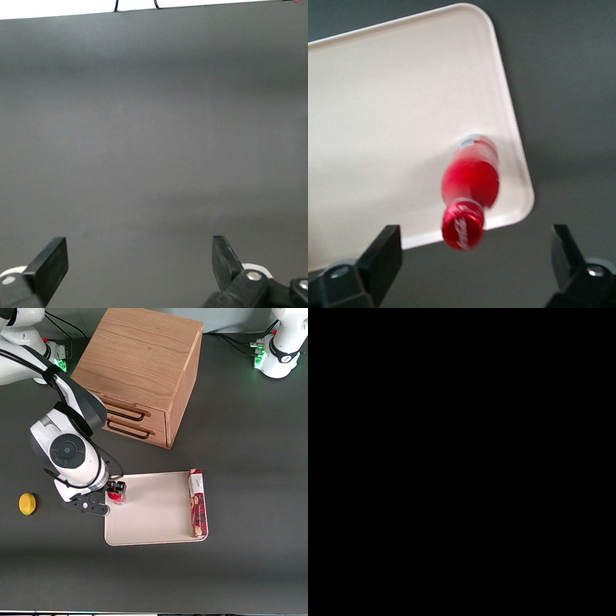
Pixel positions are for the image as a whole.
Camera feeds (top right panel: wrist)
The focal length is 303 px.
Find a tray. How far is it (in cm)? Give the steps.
Location: (378, 121)
Edge pixels: (354, 31), (408, 248)
Span in pixels = sqrt((408 - 354)**2 + (248 - 31)**2) = 224 px
Real span ~ 26.8 cm
Depth = focal length * real span / span in pixels = 303 * 26.8 / 224 = 36.3 cm
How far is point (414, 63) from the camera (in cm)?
34.8
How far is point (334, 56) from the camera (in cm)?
34.4
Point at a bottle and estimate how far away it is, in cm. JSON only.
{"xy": [469, 192], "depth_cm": 22.7}
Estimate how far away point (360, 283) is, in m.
0.100
